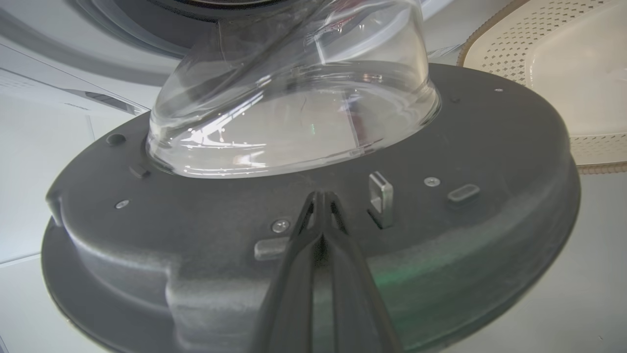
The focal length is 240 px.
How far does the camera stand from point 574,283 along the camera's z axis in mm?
353

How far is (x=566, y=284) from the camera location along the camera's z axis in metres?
0.360

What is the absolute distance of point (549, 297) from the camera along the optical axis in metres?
0.381

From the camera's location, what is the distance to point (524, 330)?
414mm

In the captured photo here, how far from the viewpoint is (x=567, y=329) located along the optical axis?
360mm

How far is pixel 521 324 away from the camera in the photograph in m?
0.419

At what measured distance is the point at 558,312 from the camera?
370 millimetres

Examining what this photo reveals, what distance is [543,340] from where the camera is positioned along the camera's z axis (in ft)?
1.279
